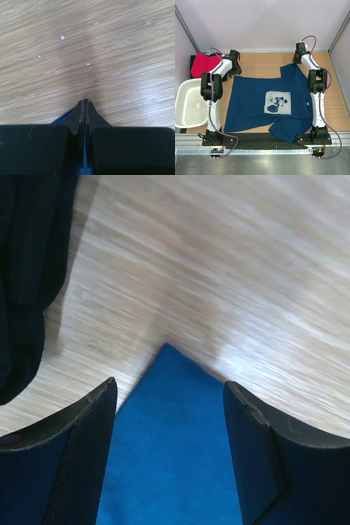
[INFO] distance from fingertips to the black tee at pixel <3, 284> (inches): 3.5
